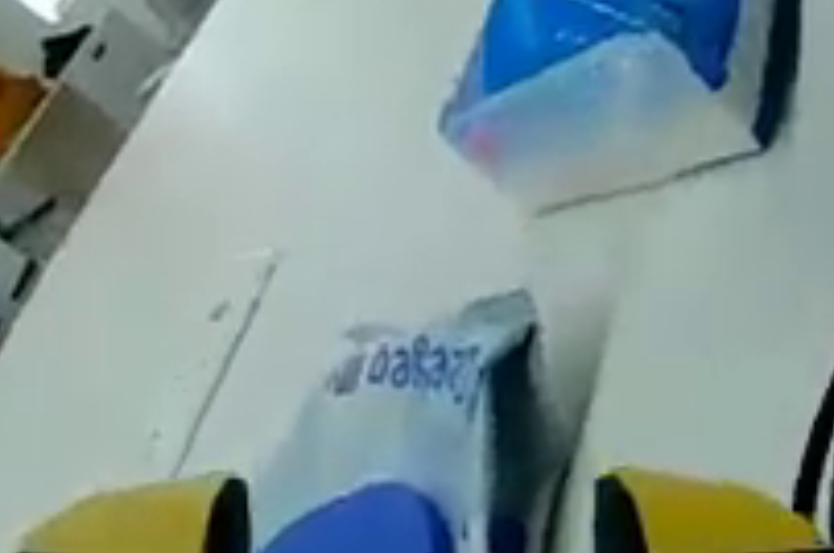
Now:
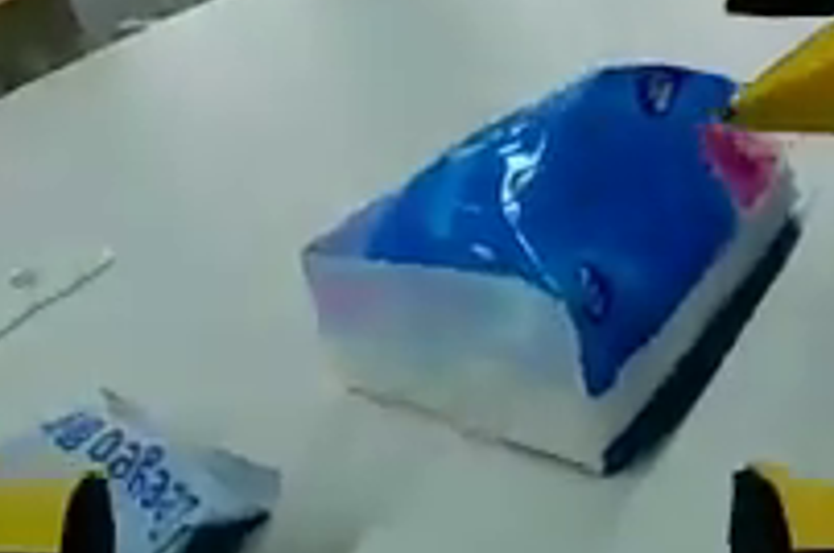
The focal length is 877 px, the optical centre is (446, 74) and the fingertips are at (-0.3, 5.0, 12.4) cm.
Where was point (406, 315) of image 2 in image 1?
[545, 123]
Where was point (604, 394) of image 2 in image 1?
[724, 85]
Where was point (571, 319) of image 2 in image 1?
[668, 42]
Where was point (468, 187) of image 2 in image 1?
out of view
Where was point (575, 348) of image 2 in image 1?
[684, 62]
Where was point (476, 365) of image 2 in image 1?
[619, 128]
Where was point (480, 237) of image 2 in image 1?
[564, 25]
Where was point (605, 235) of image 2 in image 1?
out of view
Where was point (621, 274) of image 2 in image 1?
out of view
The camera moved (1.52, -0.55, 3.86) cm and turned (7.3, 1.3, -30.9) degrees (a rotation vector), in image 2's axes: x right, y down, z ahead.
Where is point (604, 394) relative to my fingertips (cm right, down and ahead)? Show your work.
Same point in image 1: (724, 85)
Lens distortion: too large to triangulate
Depth by eye ≈ 19.8 cm
Right of the camera ≈ 3.8 cm
Down from the camera ≈ 7.7 cm
From the fingertips = (right, down, depth) − fingertips = (3.8, 7.7, 19.8) − (-0.3, 5.0, 12.4) = (4.1, 2.7, 7.4) cm
Would closing now pinch that exact spot? no
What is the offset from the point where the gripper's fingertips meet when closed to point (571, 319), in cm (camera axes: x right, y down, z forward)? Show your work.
Same point in image 1: (668, 42)
Lens distortion: too large to triangulate
Depth by eye ≈ 19.7 cm
Right of the camera ≈ 2.9 cm
Down from the camera ≈ 5.7 cm
From the fingertips = (right, down, depth) − fingertips = (2.9, 5.7, 19.7) − (-0.3, 5.0, 12.4) = (3.2, 0.7, 7.3) cm
Would closing now pinch that exact spot? no
